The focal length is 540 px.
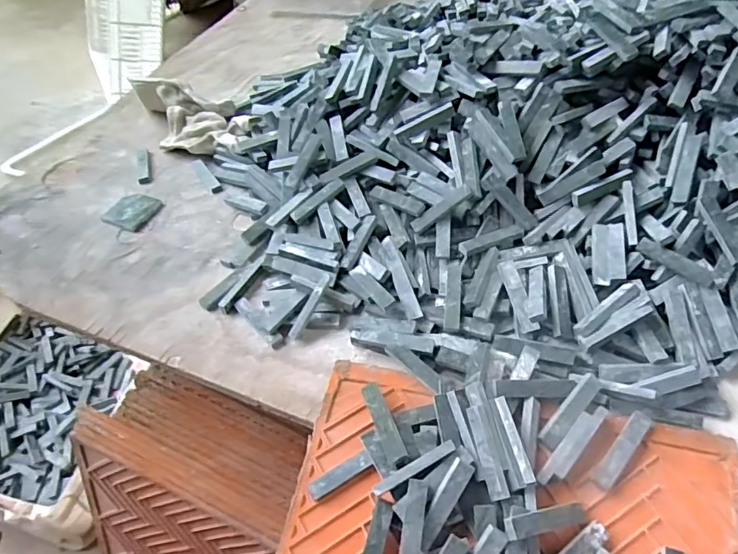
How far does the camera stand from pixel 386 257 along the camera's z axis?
19.58 inches

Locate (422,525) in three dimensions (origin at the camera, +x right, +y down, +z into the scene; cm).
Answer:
(3.4, 16.0, 34.5)

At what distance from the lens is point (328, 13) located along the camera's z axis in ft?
2.745

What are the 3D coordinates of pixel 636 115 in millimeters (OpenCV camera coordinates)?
(250, -151, 500)

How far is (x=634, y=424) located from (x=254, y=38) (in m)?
0.722

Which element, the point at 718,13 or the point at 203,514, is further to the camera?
the point at 203,514

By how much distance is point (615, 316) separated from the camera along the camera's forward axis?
0.417 meters

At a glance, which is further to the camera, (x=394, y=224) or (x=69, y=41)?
(x=69, y=41)

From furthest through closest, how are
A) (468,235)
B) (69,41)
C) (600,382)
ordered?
(69,41) → (468,235) → (600,382)

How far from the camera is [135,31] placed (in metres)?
1.217

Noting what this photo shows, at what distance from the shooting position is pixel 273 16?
0.835 m

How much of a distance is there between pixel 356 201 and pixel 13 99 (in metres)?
1.297

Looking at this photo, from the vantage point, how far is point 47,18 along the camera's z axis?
157.3 centimetres

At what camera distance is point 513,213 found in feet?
1.608

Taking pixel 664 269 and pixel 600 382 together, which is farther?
pixel 664 269

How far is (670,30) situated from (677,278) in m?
0.229

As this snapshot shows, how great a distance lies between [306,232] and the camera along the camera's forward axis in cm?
52.4

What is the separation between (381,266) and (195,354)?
17.9 cm

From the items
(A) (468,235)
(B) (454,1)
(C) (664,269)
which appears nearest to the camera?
(C) (664,269)

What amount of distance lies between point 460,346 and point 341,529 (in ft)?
0.536

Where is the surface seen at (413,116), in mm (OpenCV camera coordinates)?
(43, -158, 528)

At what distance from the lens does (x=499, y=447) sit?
14.47 inches

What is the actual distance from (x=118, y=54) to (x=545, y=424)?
1246 millimetres
